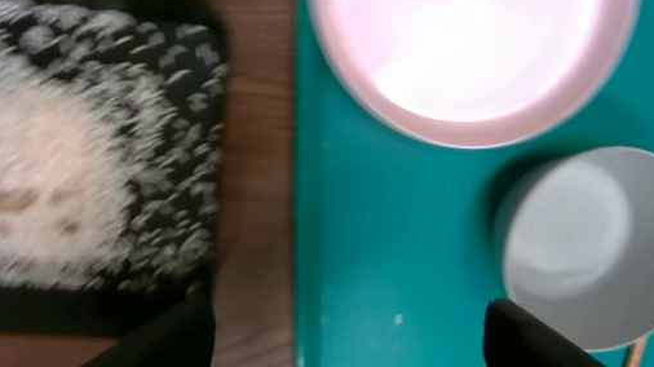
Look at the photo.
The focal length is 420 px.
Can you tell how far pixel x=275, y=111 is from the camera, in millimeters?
257
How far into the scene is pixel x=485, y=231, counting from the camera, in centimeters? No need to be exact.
27
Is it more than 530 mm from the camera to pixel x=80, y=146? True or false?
false
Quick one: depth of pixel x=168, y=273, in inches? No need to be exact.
11
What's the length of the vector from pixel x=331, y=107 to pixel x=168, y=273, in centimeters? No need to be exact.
15
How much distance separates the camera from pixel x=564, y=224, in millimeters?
271
